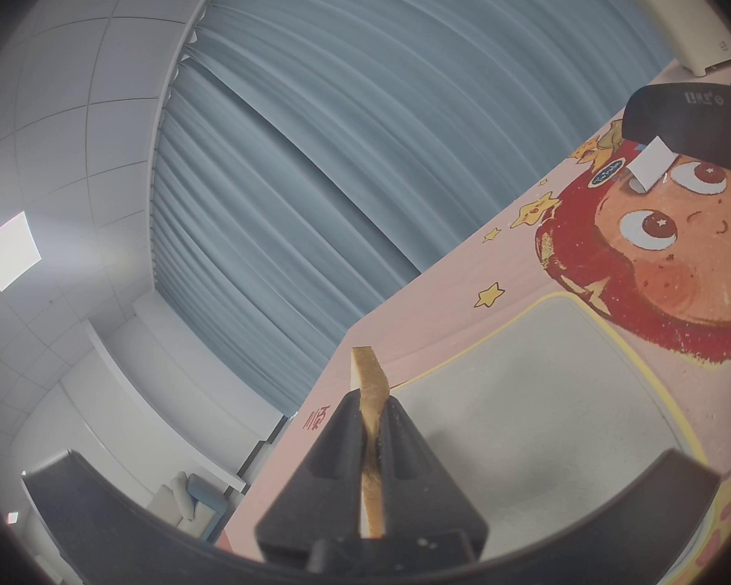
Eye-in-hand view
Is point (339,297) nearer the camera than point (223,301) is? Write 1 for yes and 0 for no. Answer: 1
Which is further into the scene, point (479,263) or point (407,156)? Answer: Point (407,156).
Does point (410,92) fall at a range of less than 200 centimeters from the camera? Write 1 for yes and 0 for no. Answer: 1
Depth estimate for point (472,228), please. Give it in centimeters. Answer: 83.8 centimeters.
